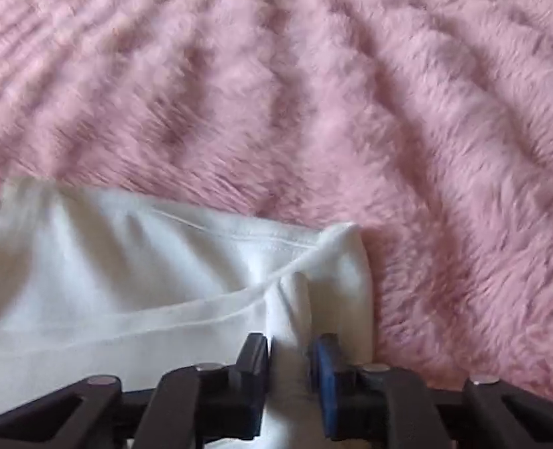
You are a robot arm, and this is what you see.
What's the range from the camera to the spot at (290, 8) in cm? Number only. 41.2
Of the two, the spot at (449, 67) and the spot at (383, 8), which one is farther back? spot at (383, 8)
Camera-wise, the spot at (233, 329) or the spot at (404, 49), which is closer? spot at (233, 329)
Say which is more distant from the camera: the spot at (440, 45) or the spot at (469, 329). spot at (440, 45)
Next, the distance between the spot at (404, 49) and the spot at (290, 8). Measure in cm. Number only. 15.2
